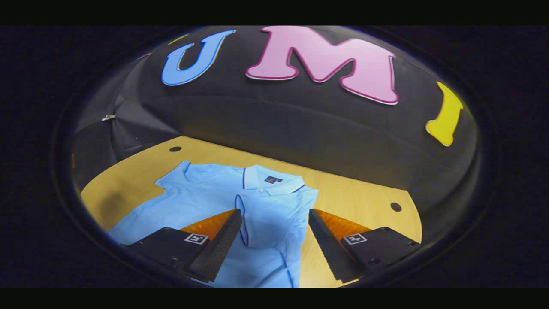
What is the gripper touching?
The gripper appears to be at the sleeve of a light-blue shirt, between its two fingers.
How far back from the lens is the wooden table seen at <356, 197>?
37.5 cm
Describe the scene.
A wide-angle view shows a piece of clothing laid on a light wood-coloured surface, with two dark gripper fingers reaching in from the bottom. Behind it is a black backdrop with large colourful letters in blue, pink and yellow.
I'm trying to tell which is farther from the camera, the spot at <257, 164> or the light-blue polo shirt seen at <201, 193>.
the spot at <257, 164>
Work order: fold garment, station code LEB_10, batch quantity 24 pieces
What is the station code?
LEB_10
